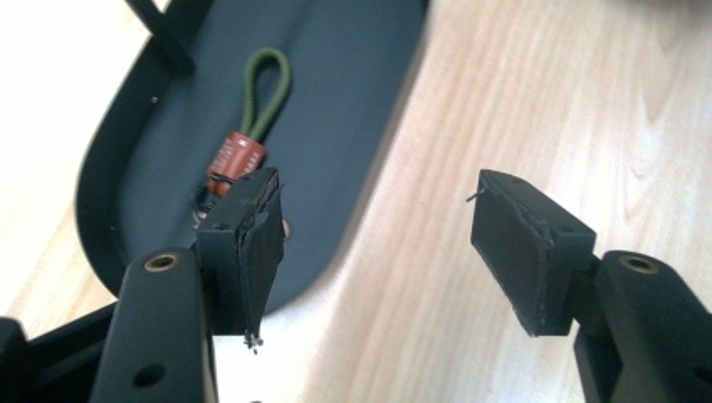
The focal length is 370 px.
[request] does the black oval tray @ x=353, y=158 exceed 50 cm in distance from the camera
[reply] no
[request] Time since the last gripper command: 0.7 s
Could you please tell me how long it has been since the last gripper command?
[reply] 0.7 s
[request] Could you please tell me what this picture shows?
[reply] It shows a dark tray on a light wooden surface, holding a small item with a green cord loop and a reddish-brown part, with black gripper fingers in the foreground.
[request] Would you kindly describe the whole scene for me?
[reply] A dark tray with rounded ends rests on a pale wood-grain surface. Inside it is an object with a looped green cord attached to a reddish-brown piece. Black gripper jaws reach in from the lower edge of the view.
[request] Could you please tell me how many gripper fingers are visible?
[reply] Two gripper fingers
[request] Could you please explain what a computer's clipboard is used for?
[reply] It temporarily holds copied or cut content so that it can be pasted elsewhere.
